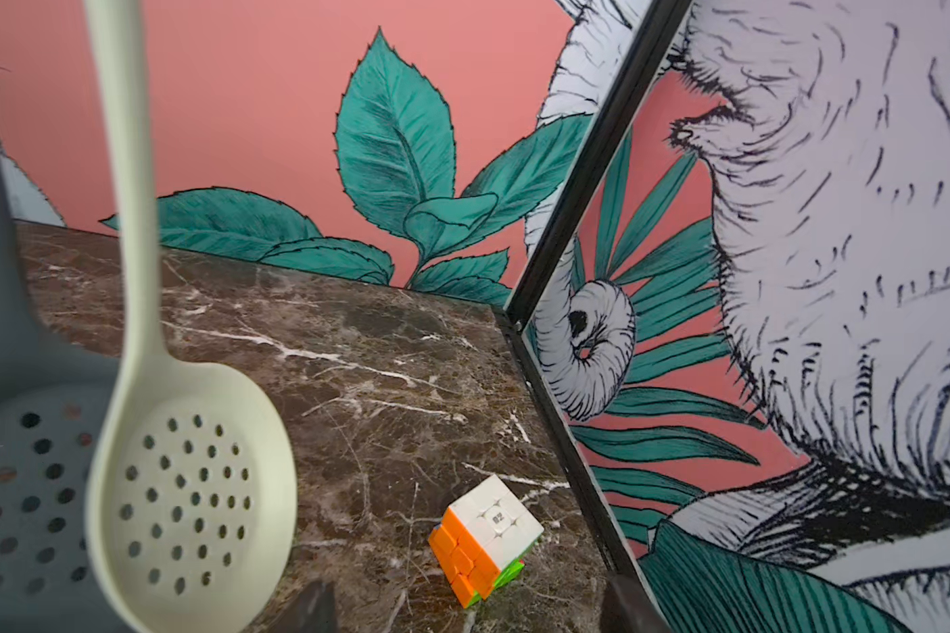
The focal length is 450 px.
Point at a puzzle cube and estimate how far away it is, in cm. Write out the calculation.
Pixel: (486, 532)
Opposite edges: (443, 569), (527, 510)
Apparent size = √((527 − 443)² + (569 − 510)²) = 103 px
Real size ≈ 7.6 cm
Distance = focal length × real size ÷ apparent size = 450 × 7.6 ÷ 103 = 33.2 cm
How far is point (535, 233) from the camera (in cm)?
68.0
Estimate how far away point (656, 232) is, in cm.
51.8
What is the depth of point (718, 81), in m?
0.47
